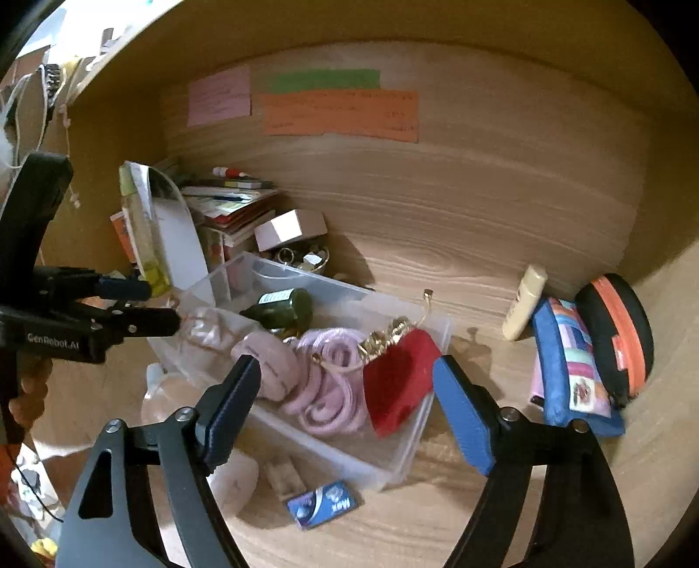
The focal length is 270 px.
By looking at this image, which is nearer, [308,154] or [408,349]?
[408,349]

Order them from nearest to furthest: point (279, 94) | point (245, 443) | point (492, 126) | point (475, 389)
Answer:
1. point (475, 389)
2. point (245, 443)
3. point (492, 126)
4. point (279, 94)

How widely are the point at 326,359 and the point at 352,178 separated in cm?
21.8

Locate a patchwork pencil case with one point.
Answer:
(568, 367)

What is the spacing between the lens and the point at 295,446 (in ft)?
0.566

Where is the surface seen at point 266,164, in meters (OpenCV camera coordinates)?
(-0.113, -0.180, 0.344)

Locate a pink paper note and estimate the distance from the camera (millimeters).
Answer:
[219, 94], 300 millimeters

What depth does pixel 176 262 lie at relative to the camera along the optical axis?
34.0 centimetres

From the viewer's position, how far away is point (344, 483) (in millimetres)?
172

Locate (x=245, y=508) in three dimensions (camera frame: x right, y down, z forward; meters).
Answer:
(-0.078, 0.167, 0.146)

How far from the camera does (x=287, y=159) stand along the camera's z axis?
33.0cm

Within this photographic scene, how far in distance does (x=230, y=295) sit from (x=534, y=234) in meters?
0.378

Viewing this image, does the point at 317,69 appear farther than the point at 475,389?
Yes

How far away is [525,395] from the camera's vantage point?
0.230 metres

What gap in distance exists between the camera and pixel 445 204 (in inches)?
11.42

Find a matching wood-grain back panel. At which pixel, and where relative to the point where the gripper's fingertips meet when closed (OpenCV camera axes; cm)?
(437, 197), offset (10.6, -14.6, 16.1)

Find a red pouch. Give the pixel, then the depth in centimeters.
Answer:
(400, 385), 19.4 centimeters

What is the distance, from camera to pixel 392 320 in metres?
0.236

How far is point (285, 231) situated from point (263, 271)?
54mm

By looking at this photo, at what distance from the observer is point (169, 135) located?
1.204ft

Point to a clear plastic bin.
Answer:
[396,455]

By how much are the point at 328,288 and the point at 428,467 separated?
195 mm

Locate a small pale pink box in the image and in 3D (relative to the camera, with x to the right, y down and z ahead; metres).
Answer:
(291, 228), at (-0.064, -0.073, 0.306)
